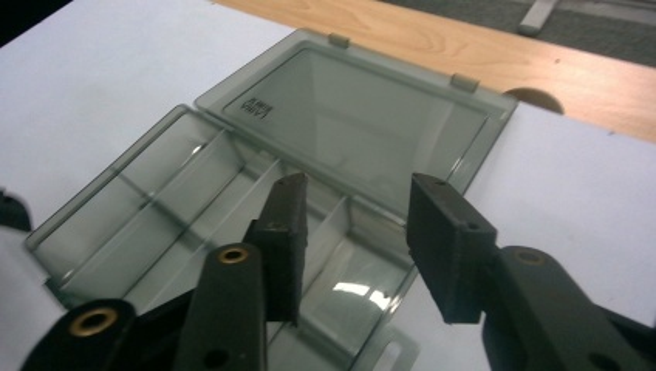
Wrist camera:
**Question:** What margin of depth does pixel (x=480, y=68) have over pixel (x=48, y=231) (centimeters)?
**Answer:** 9.5 cm

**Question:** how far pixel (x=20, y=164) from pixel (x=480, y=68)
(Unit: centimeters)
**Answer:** 41.5 cm

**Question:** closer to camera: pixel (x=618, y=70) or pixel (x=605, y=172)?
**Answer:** pixel (x=605, y=172)

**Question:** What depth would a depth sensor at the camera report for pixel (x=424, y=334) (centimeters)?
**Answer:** 17.9 cm

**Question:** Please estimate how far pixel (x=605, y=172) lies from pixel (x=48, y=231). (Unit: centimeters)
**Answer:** 34.7 cm

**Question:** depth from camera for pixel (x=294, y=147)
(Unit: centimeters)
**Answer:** 24.8 cm

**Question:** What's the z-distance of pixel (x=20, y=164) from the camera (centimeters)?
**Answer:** 29.4 cm

